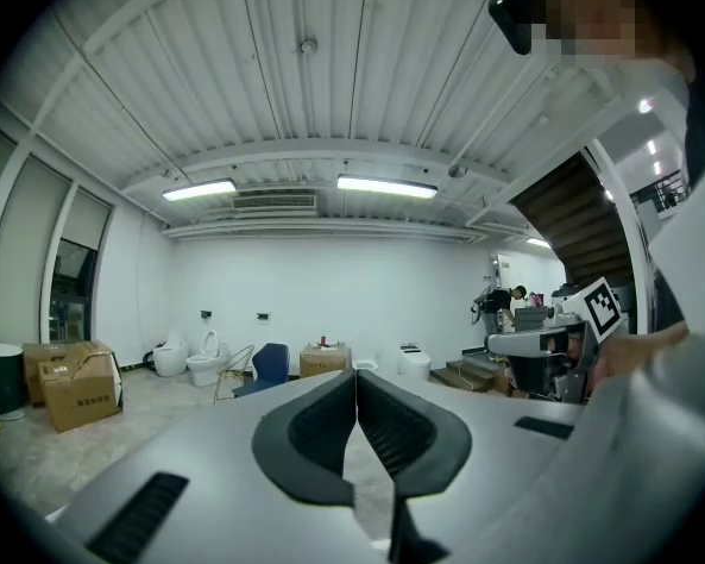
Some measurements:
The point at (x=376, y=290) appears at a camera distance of three hundred centimetres.
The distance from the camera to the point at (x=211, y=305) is two hundred sixty-nine centimetres.
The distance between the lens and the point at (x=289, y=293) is two hundred eighty-seven centimetres.
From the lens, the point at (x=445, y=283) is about three hundred fourteen centimetres away.
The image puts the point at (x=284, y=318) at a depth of two hundred eighty centimetres.
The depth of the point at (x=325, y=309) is two hundred eighty-eight centimetres.
